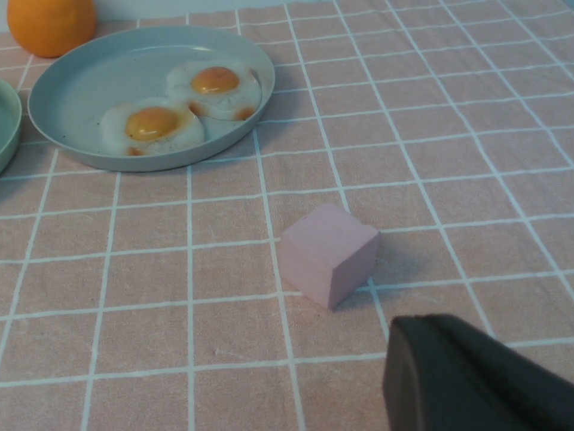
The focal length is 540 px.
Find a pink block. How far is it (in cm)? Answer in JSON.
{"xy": [327, 254], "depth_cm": 25.7}
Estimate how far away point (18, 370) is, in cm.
26.8
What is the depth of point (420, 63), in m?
0.440
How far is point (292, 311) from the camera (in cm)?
27.9
